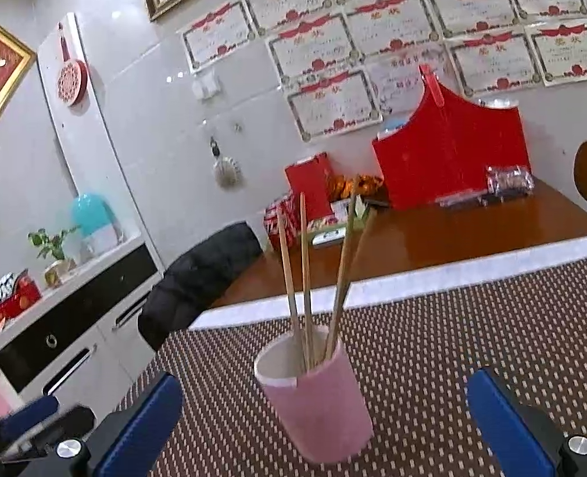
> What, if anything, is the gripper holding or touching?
The gripper isn't holding or touching anything.
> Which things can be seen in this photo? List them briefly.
Cup, sticks, dotted cloth, table, wall papers, plant, drawers, dark gripper fingers
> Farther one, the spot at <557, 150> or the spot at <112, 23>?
The spot at <112, 23> sits farther back.
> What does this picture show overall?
A pink cup with thin sticks in it stands on a dotted dark surface between open gripper fingers, with a wooden table, red items and papers on a wall behind it.
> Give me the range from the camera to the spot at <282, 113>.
It's roughly 116.4 cm from the lens.
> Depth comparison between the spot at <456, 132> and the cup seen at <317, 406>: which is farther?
The spot at <456, 132>, it's more distant.
